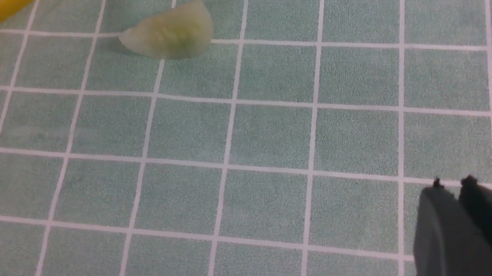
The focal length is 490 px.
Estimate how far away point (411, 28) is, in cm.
29.5
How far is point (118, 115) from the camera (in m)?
0.301
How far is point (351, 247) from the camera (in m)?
0.257
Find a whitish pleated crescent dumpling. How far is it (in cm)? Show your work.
Location: (171, 35)
Edges: (159, 13), (176, 58)
Span in the image = √((176 - 159)² + (58 - 13)²) = 48 px
Real span ≈ 3.0 cm
Depth = focal length × real span / span in the image = 490 × 3.0 / 48 = 30.6 cm
